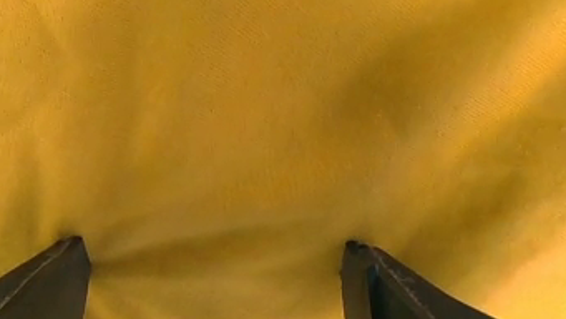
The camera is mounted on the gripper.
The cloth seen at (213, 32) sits 5.2 centimeters from the gripper's fingertips.
